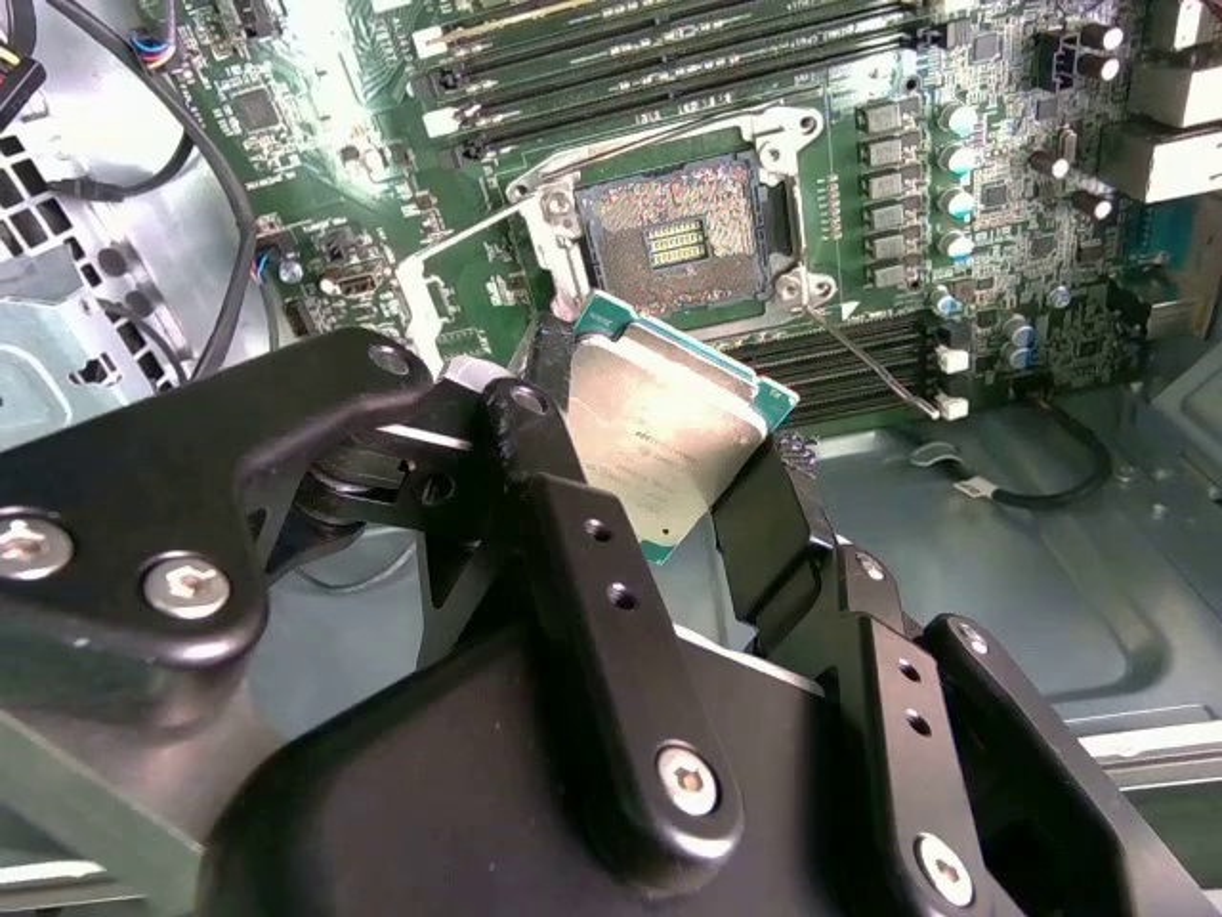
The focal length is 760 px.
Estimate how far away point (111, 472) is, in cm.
6.9
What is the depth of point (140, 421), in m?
0.08
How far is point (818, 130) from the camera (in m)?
0.24
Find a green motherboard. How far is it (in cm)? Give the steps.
Position in the image: (774, 172)
Edge pixels: (260, 215), (1159, 215)
Size in pixels = 1159 - 260 = 899 px
Physical size ≈ 29.9 cm
Distance from the camera = focal length * physical size / size in pixels = 760 * 29.9 / 899 = 25.3 cm
